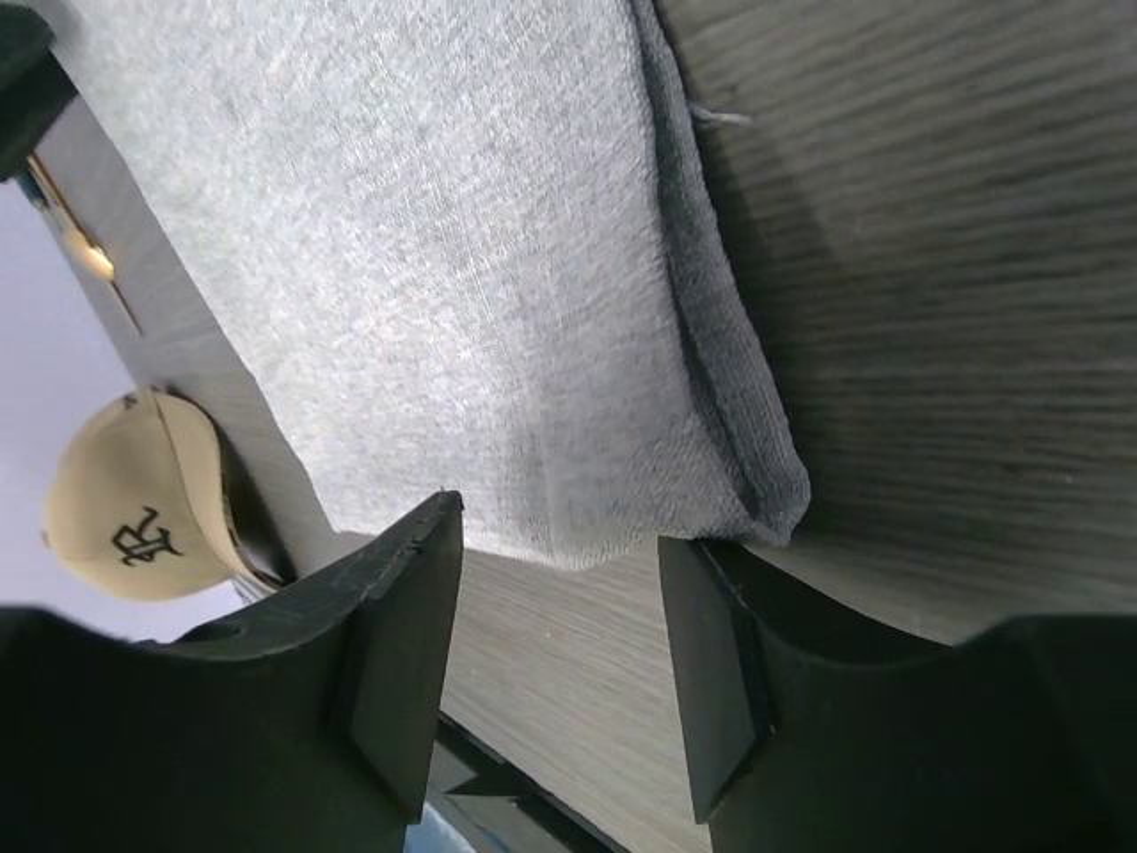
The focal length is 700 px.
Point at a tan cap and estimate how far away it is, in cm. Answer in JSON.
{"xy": [135, 514], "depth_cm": 51.0}
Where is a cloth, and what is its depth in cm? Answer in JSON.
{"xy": [436, 212], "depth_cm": 15.5}
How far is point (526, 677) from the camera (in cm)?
26.4
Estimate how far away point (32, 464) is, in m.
0.690
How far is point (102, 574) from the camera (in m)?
0.526
